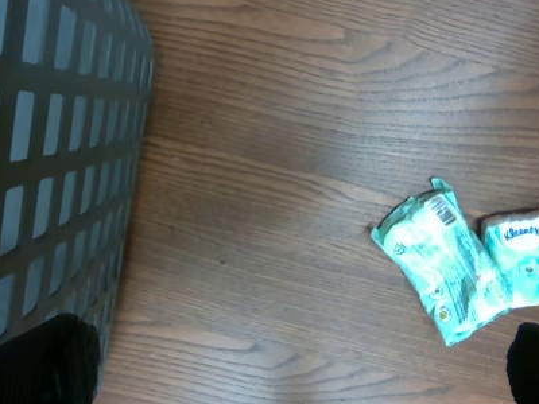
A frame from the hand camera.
**10 centimeters of clearance, enough for the teal foil packet at (x=425, y=237)? Answer yes or no.**
yes

**What is the Euclidean distance between the teal foil packet at (x=425, y=237) and the grey lattice basket at (x=57, y=53)? In centimetres, please.**
28.7

**Along whichever side is longest, how long is the teal foil packet at (x=425, y=237)? In centimetres, please.**
11.6

